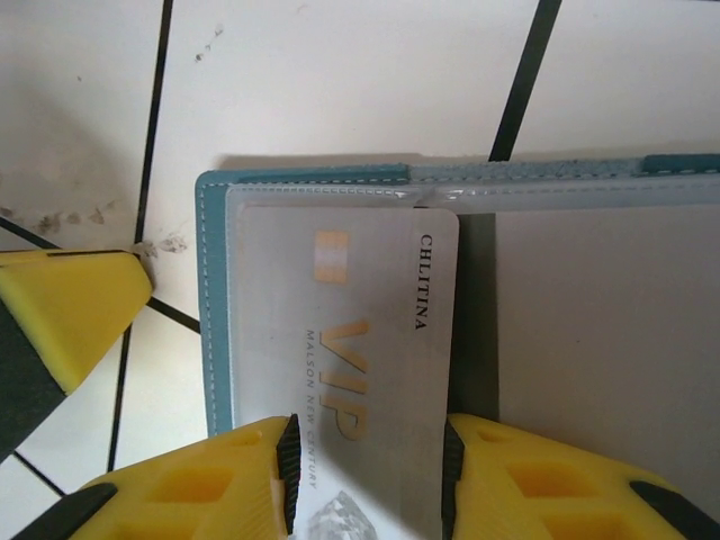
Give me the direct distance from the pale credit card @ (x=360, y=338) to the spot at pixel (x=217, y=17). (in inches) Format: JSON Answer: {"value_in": 3.6}
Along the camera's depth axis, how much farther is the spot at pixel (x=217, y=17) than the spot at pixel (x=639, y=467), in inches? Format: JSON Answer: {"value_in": 1.5}
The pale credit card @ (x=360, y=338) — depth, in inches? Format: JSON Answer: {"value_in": 3.5}
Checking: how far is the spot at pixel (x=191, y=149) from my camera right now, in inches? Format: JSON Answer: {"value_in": 4.9}
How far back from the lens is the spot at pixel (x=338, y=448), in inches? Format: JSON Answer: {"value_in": 3.8}
